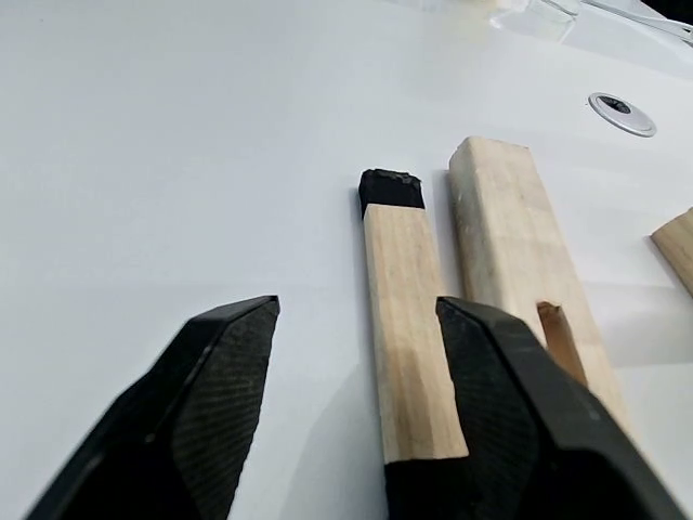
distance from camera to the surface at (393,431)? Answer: ~93 millimeters
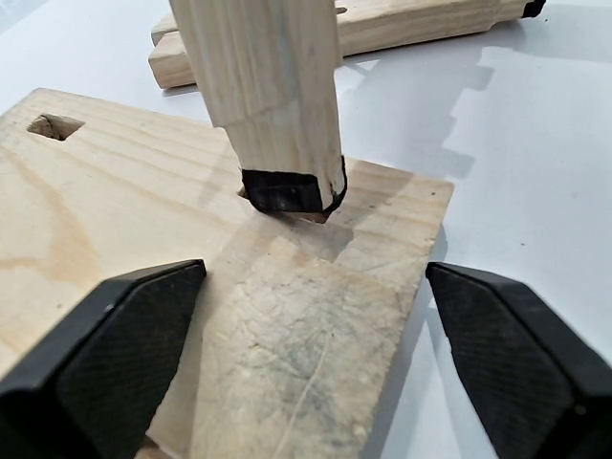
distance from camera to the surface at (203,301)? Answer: ~94 millimeters
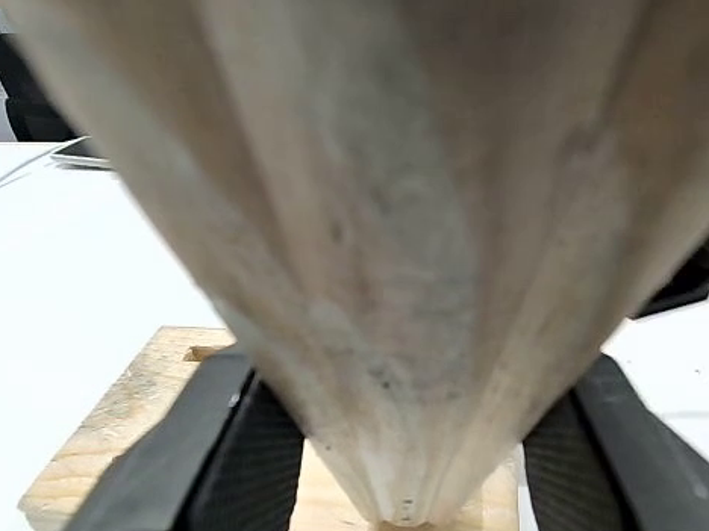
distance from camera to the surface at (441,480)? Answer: ~85 millimeters
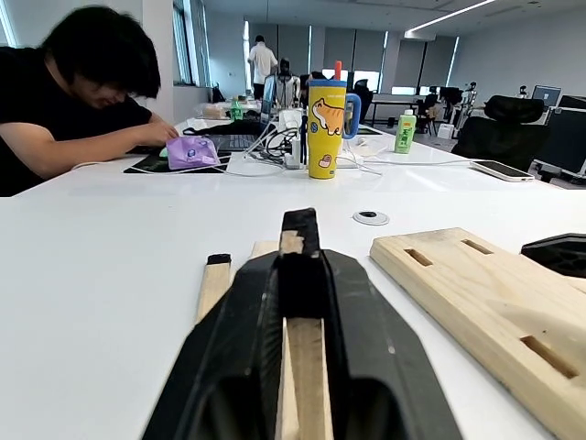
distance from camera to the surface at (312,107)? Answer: ~554 millimeters
